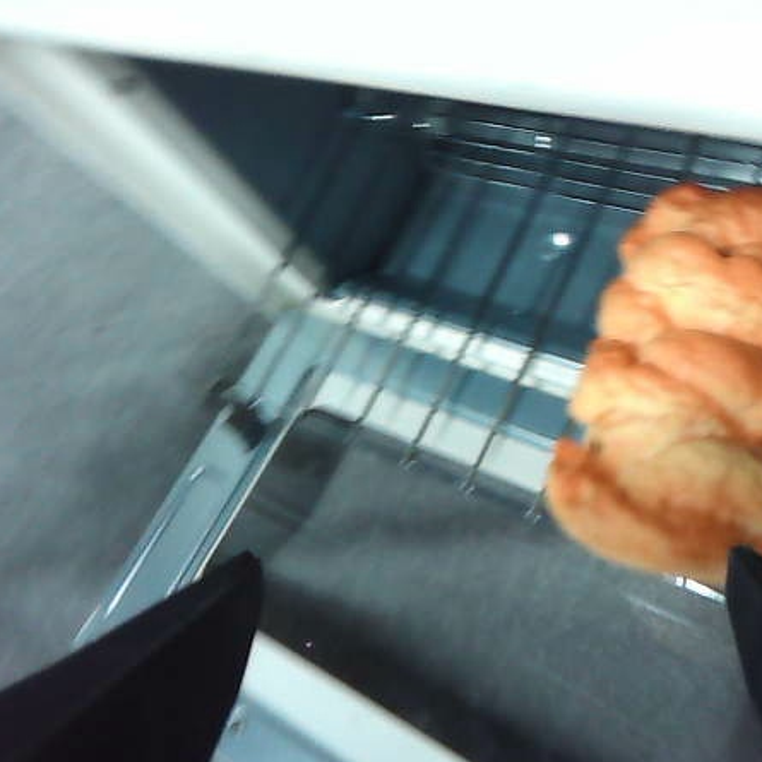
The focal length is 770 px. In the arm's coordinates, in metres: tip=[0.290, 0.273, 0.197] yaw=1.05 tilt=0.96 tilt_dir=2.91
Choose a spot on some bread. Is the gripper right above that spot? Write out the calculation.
Bread: pixel (687, 401)
Spot straight below the gripper: (682, 718)
Gap right in the picture ≈ 0.028 m
Gap up in the picture ≈ 0.053 m
Picture right, in the arm's axes = (cos(yaw), sin(yaw)) = (cos(1.05), sin(1.05)) = (0.498, 0.867)
Picture up, in the arm's axes = (-sin(yaw), cos(yaw)) = (-0.867, 0.498)
Move = gap right × picture right + gap up × picture up = 0.028 × (0.498, 0.867) + 0.053 × (-0.867, 0.498) = (-0.032, 0.051) m
Target = tip + move = (0.290, 0.273) + (-0.032, 0.051) = (0.258, 0.324) m
Length of the move = √((-0.032)² + 0.051²) = 0.060 m
Lined up (within 0.02 m)? 0.060 ≥ 0.02, so no
